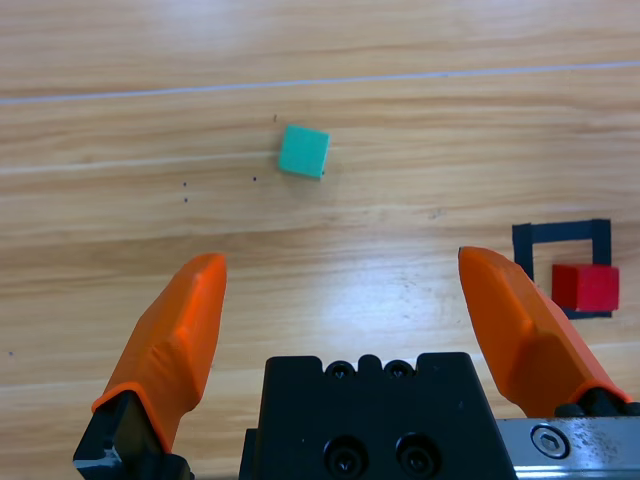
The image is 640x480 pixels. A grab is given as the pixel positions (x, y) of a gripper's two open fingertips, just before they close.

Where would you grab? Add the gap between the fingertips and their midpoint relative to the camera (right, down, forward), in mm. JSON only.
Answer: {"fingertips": [[272, 149], [336, 163]], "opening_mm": 62, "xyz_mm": [-14, -83, 379]}

